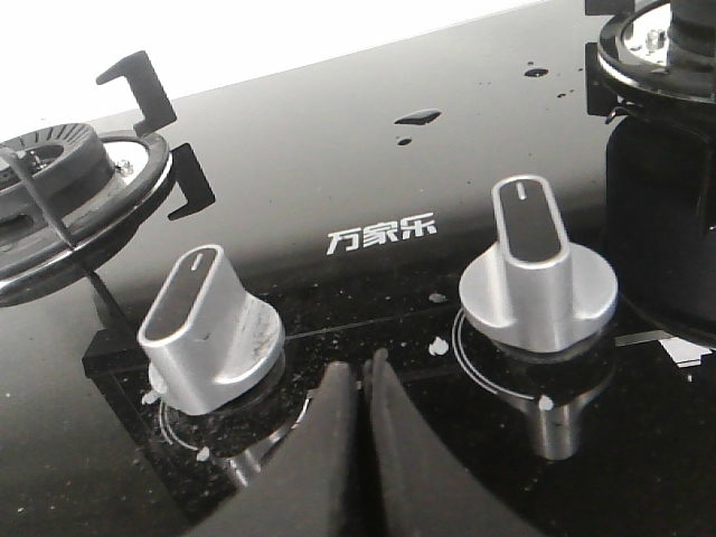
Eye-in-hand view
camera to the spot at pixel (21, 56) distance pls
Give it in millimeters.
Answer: 564 millimeters.
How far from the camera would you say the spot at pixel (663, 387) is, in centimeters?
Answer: 14.1 centimeters.
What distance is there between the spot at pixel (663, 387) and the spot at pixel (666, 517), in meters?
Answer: 0.035 meters.
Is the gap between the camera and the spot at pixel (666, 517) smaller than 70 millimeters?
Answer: No.
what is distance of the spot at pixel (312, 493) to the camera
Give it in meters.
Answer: 0.068 meters.
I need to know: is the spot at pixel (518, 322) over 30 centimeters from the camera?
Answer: No.
